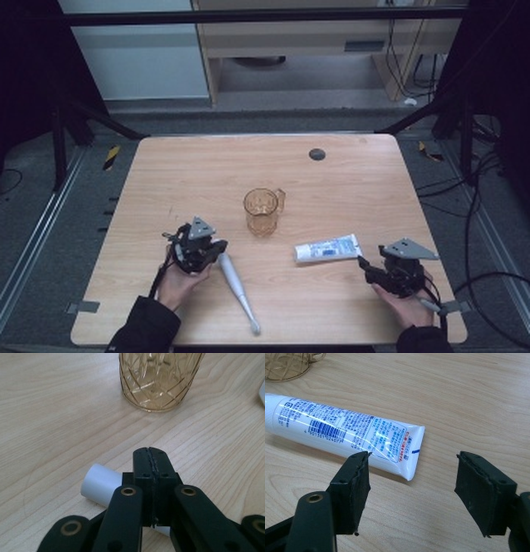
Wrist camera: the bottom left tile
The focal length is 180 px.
Of the spot at (210,531) and the white toothbrush at (98,484), the more remote from the camera is the white toothbrush at (98,484).
The depth of the spot at (233,486) is fifteen centimetres.
Seen from the camera, the spot at (143,369) lies at a depth of fourteen centimetres.
The segment joining the white toothbrush at (98,484) and the spot at (78,406) has a length of ten centimetres.
The straight-line distance between the spot at (210,531) and the spot at (233,486) is eleven centimetres.
The spot at (78,406) appears at a camera distance of eighteen centimetres.
Comparing the spot at (229,474) and the spot at (163,462), the more distant object is the spot at (229,474).
Judging by eye, the spot at (72,434) is sixteen centimetres from the camera.
